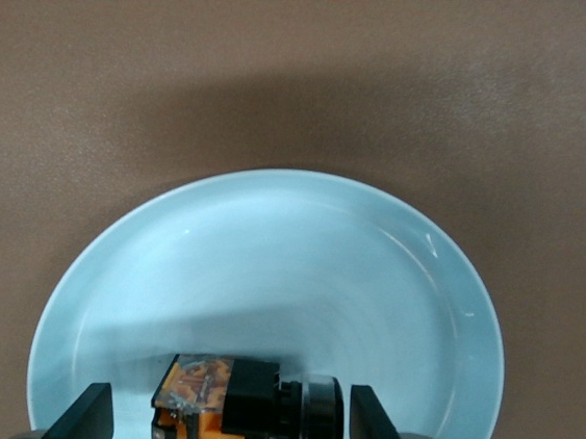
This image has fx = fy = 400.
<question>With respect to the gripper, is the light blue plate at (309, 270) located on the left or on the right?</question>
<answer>right</answer>
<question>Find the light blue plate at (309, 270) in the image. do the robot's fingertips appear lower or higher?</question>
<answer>lower</answer>
